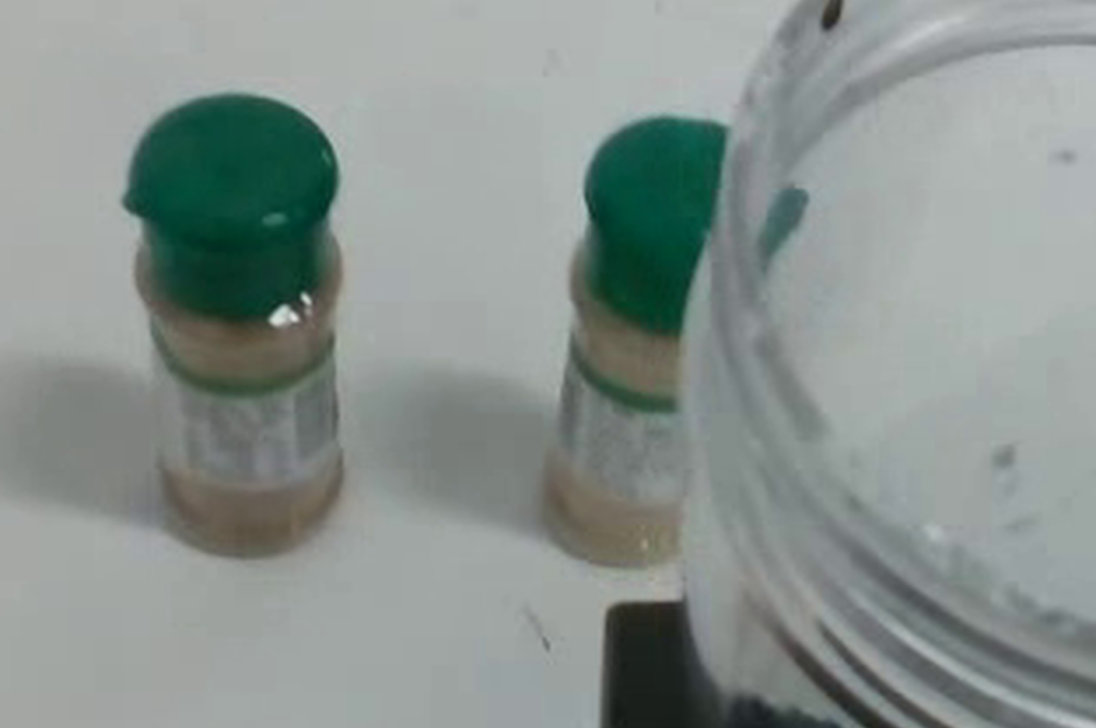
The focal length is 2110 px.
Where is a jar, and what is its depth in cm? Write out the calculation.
Position in the image: (229, 187)
Edges: (153, 328), (335, 321)
Size in the image = sqrt((335 - 153)^2 + (328 - 321)^2) = 182 px
Real size: about 3.3 cm
Depth = focal length * real size / size in the image = 2110 * 3.3 / 182 = 38.3 cm
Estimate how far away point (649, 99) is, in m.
0.53
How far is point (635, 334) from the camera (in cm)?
39.3
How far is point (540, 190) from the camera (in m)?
0.51
